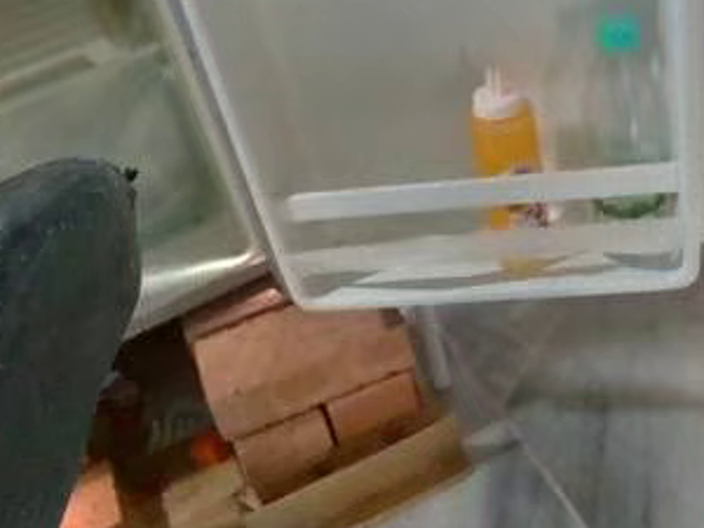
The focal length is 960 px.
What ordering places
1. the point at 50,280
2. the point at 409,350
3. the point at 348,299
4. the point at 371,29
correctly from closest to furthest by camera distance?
the point at 50,280 → the point at 371,29 → the point at 348,299 → the point at 409,350

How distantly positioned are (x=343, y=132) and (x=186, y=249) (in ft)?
1.053

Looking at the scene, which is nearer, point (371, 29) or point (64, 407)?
point (64, 407)

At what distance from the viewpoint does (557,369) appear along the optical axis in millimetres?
1141

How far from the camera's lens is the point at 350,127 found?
78.7 centimetres

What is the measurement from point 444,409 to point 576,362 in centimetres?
17.5

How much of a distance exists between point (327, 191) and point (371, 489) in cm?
38.0

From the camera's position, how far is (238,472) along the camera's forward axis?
112.0 cm

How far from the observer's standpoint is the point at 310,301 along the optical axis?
0.884m

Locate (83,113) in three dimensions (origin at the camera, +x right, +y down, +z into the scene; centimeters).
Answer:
(-26.7, -14.9, 94.4)

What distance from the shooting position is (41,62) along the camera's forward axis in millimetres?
906

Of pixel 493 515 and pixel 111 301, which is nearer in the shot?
pixel 111 301

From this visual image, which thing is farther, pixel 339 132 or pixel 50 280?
pixel 339 132

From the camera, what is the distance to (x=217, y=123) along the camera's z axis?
0.873m

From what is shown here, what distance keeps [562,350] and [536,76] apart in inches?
19.41

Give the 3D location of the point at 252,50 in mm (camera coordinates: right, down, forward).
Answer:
(-78, -165, 729)

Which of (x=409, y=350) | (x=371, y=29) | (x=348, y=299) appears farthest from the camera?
(x=409, y=350)

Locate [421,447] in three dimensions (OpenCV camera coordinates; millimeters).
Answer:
(73, 192, 1039)

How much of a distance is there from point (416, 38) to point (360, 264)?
21.5cm

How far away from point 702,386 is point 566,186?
1.403ft

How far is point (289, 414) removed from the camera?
0.992m

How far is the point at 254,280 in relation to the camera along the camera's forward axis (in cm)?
105.1

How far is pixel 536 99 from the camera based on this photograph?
75.9 cm
